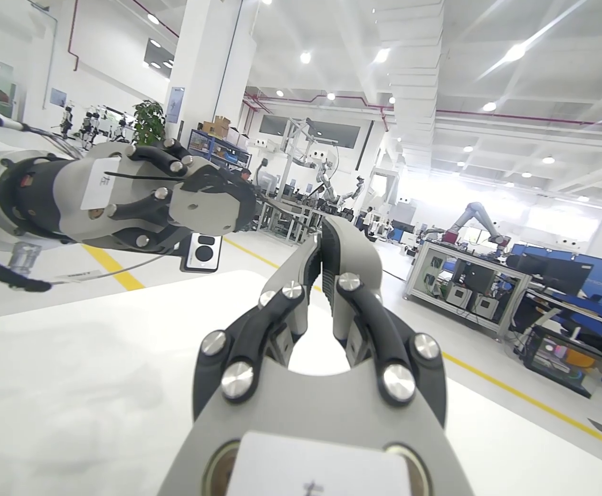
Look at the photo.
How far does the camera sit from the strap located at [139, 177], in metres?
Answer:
Estimated at 0.15 m.
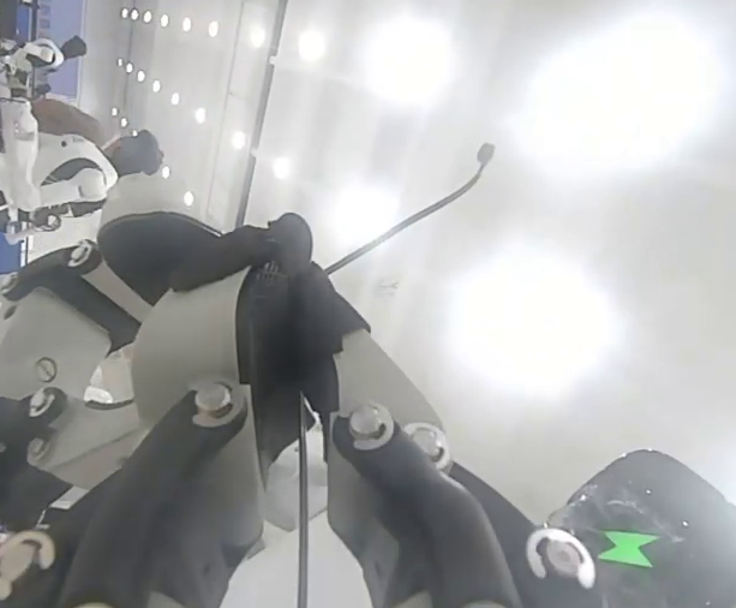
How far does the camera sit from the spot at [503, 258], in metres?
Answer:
Estimated at 4.47 m.
